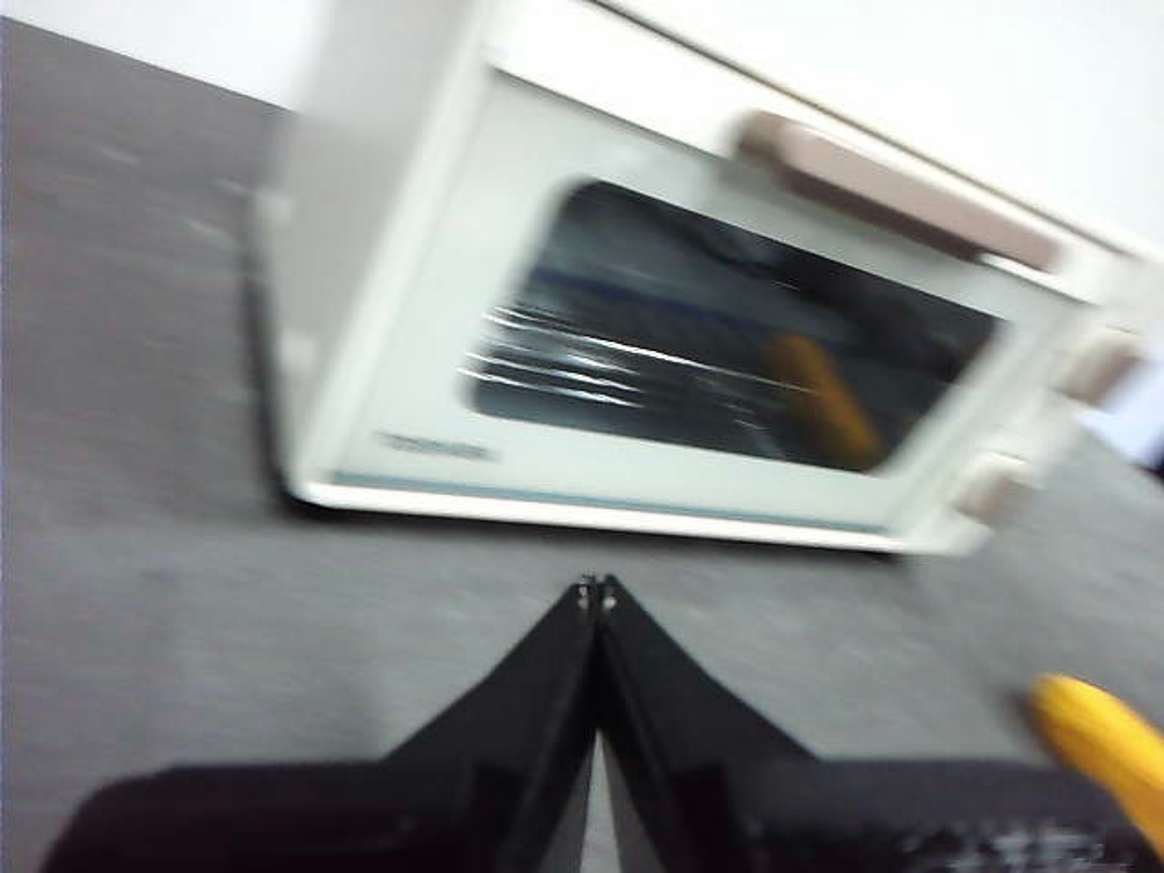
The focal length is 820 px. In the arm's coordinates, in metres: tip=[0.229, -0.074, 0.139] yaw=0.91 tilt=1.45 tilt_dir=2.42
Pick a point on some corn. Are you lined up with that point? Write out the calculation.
Corn: at (1108, 742)
Spot straight below the gripper: below the image
Offset right in the image ≈ 0.301 m
Offset up in the image ≈ 0.170 m
Image right, in the arm's axes = (cos(yaw), sin(yaw)) = (cos(0.91), sin(0.91)) = (0.614, 0.790)
Image up, in the arm's axes = (-sin(yaw), cos(yaw)) = (-0.790, 0.614)
Move = offset right × image right + offset up × image up = 0.301 × (0.614, 0.790) + 0.170 × (-0.790, 0.614) = (0.051, 0.342) m
Goal = tip + move = (0.229, -0.074) + (0.051, 0.342) = (0.280, 0.268) m
Length of the move = √(0.051² + 0.342²) = 0.346 m
Lined up (within 0.02 m)? 0.346 ≥ 0.02, so no
